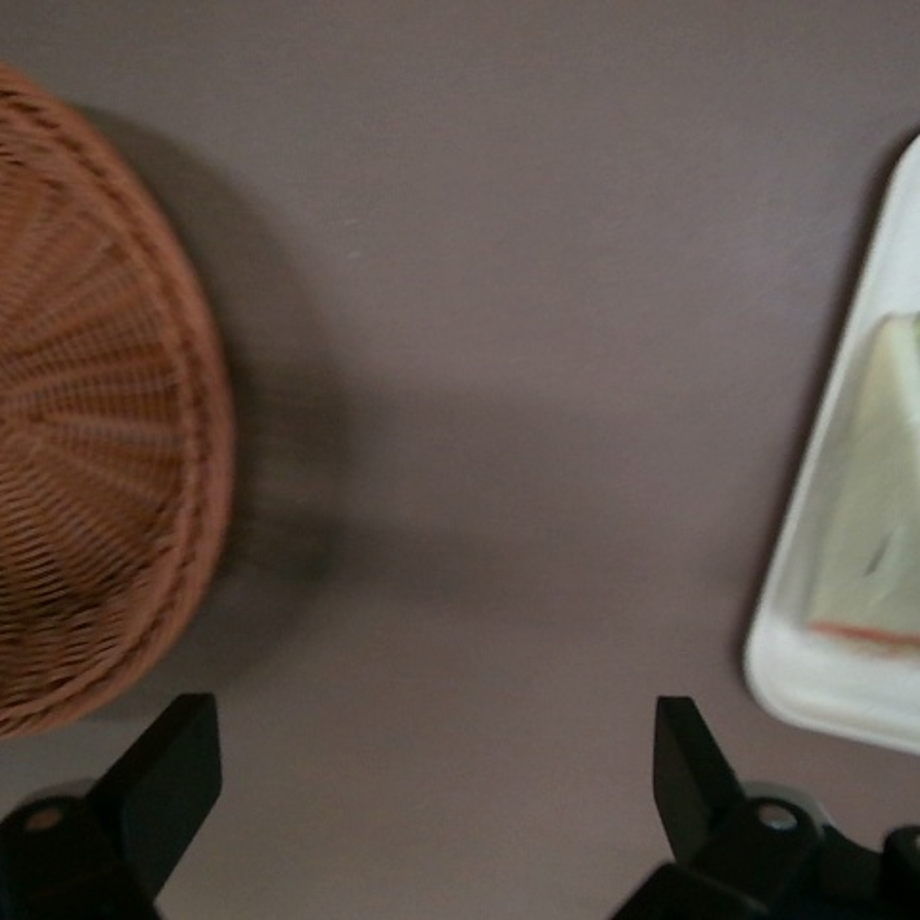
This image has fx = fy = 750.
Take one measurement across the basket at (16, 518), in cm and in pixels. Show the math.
True size: about 25.1 cm
Edges: (57, 102), (57, 725)
Apparent size = 725 - 102 = 623 px
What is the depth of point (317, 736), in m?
0.374
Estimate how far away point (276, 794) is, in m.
0.384
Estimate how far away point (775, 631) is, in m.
0.334
